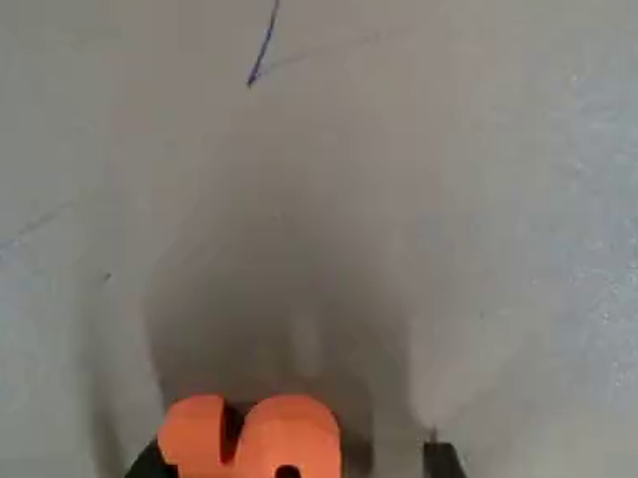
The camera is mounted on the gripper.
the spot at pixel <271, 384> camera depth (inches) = 6.0
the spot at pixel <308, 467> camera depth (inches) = 5.6
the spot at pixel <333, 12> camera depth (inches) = 5.2
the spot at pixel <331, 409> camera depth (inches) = 6.0
